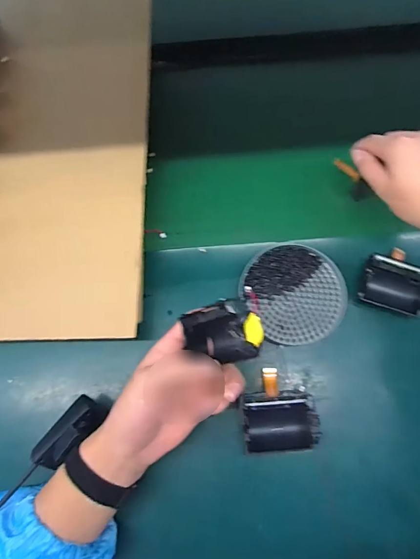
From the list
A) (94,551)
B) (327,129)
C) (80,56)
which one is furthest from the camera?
(327,129)

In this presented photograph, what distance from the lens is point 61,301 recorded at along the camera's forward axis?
1.668 ft

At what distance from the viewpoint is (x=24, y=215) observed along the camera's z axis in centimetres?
47.3

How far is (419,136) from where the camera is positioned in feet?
1.211

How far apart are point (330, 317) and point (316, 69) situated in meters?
0.579

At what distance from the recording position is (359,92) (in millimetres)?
718

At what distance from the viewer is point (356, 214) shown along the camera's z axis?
0.476 meters

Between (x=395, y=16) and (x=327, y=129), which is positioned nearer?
(x=327, y=129)

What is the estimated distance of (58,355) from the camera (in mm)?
497

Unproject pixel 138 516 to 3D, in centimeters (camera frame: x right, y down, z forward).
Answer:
(-7.2, 24.0, 38.0)

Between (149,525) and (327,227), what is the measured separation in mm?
391

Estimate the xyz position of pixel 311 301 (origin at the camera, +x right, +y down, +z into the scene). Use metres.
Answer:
(0.115, 0.024, 0.425)

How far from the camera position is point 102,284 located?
53.7 centimetres

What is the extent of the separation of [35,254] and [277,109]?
0.553 metres

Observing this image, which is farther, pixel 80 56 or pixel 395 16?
pixel 395 16

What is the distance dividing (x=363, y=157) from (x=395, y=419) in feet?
0.932

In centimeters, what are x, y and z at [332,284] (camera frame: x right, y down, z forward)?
(13.9, 0.5, 42.7)

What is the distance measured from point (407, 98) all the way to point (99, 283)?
0.628 meters

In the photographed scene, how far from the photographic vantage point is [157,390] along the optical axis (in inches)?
12.40

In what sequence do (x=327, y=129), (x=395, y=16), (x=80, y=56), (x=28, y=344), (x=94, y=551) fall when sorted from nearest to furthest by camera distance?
(x=94, y=551) → (x=28, y=344) → (x=80, y=56) → (x=327, y=129) → (x=395, y=16)

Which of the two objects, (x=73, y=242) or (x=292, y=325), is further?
(x=73, y=242)

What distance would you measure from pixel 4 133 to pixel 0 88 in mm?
66

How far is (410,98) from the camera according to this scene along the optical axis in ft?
2.227
